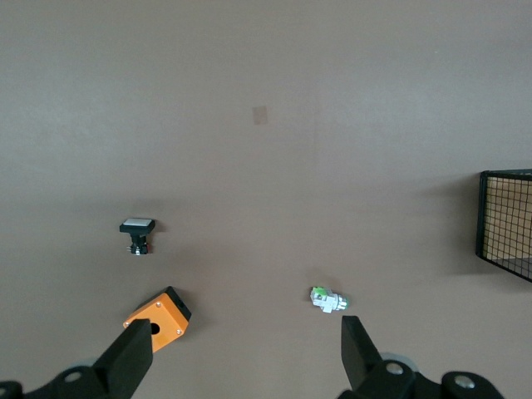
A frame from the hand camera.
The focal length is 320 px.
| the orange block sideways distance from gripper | left 16.0 cm |
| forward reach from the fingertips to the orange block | 35.0 cm |
